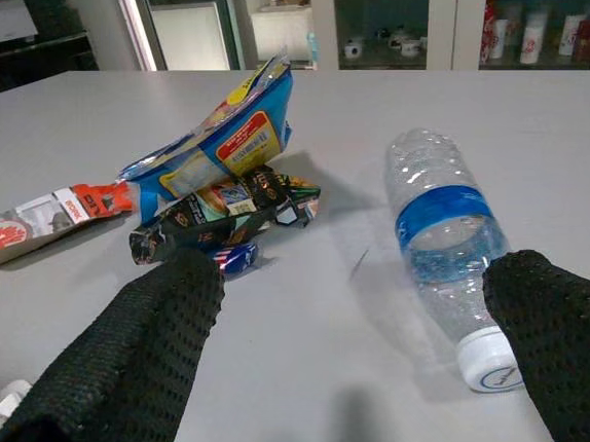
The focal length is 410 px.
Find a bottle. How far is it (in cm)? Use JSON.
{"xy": [450, 237], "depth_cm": 20.2}
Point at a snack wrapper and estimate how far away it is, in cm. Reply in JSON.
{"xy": [220, 217], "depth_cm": 26.1}
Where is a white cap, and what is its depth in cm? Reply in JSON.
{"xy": [485, 356], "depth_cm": 16.0}
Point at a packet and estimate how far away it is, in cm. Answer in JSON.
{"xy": [37, 222], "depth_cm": 29.3}
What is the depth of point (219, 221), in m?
0.258
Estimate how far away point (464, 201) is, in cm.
20.7
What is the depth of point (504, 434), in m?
0.159
